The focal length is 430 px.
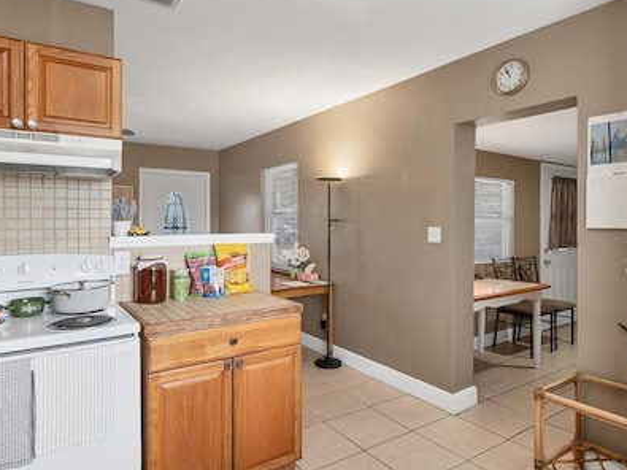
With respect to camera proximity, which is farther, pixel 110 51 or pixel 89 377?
pixel 110 51

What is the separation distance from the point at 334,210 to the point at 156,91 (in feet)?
6.28

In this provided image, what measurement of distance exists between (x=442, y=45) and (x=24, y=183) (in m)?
2.50

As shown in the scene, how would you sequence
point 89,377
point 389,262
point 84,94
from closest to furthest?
point 89,377
point 84,94
point 389,262

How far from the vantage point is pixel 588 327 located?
2.25m

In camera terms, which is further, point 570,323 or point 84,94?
point 570,323

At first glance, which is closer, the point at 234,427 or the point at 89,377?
the point at 89,377

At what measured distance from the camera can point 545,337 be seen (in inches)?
200

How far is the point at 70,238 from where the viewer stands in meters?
2.24

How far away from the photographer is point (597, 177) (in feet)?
7.15

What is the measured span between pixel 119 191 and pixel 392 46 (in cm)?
375

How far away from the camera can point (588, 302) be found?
225 centimetres

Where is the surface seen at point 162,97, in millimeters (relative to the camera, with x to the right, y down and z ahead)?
(-1355, -1243, 3860)

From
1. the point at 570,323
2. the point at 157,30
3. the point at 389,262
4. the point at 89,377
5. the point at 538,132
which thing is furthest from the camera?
the point at 570,323

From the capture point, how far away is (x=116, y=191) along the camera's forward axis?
4.87 meters

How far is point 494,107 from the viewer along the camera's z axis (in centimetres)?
270

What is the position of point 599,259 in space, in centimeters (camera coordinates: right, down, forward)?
(149, 13, 220)

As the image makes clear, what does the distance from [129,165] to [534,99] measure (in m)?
5.18

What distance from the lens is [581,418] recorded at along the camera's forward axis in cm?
228

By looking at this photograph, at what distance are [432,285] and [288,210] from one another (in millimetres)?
2383

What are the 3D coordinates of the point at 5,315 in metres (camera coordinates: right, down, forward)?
(-1.36, 0.35, 1.93)

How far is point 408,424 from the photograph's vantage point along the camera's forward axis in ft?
9.38

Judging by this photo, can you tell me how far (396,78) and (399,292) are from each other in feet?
5.57
